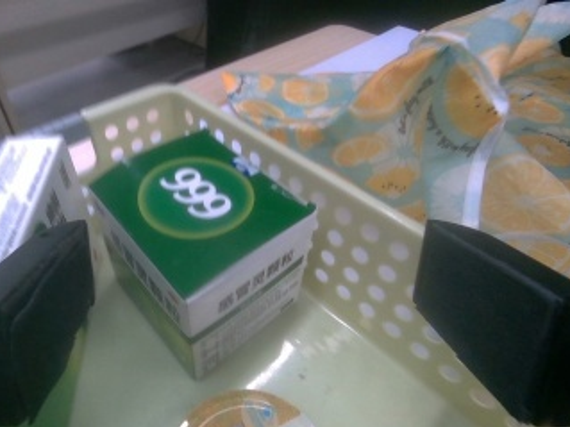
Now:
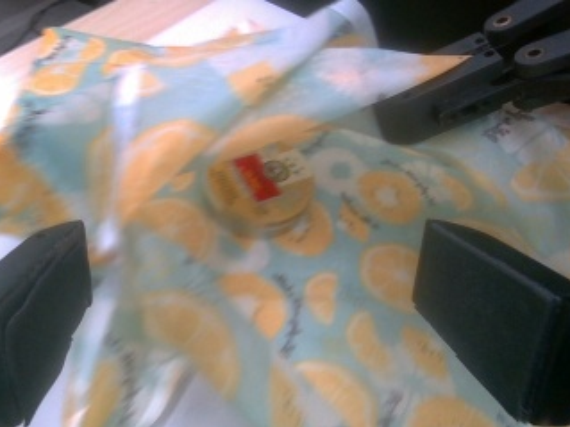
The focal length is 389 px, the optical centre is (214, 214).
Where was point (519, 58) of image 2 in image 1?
out of view
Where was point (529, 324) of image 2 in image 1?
on the gripper
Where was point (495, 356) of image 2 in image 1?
on the gripper
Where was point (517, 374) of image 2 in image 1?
on the gripper
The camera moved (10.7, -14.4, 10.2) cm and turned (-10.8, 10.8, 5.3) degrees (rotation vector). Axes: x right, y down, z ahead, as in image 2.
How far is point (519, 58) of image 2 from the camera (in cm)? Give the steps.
Same point in image 1: out of view, so can't triangulate
Depth ≈ 12.1 cm
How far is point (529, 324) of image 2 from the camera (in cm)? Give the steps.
Same point in image 1: it moves with the camera, so can't triangulate
Depth ≈ 6.5 cm
